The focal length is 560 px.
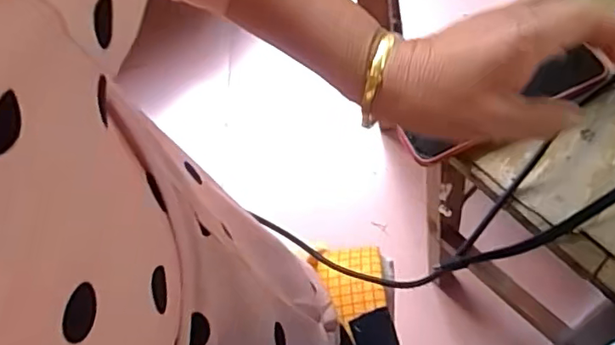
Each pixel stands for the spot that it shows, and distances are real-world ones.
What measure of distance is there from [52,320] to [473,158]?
0.28 metres

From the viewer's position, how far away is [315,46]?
29.3cm

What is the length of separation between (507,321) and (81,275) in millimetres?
683

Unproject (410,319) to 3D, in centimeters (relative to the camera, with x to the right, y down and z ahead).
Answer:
(14.9, 20.8, 78.8)

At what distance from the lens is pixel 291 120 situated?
1.15 meters

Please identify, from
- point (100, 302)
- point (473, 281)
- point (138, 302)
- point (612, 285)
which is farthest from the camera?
point (473, 281)

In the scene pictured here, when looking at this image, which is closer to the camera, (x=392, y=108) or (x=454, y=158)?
(x=392, y=108)

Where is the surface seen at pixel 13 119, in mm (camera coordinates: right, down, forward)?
(-75, -15, 162)

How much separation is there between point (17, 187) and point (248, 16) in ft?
0.55

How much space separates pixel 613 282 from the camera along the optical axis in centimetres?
33.0

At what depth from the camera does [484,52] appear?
25.7cm

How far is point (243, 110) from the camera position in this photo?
1136 millimetres

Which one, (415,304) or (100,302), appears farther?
(415,304)

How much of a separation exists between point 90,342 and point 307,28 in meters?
0.17

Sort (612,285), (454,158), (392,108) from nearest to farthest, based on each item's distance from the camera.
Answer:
(392,108) < (612,285) < (454,158)

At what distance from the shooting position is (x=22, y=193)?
16.8cm

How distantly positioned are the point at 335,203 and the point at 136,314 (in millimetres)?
885

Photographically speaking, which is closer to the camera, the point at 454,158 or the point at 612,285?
the point at 612,285

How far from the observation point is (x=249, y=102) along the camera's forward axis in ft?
3.73

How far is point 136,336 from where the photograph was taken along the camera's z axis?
23.0 cm

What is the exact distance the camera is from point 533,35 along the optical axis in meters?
0.25

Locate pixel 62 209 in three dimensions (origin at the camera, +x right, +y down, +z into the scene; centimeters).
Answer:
(-7.1, 1.0, 18.4)

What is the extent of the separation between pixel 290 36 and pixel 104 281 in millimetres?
154
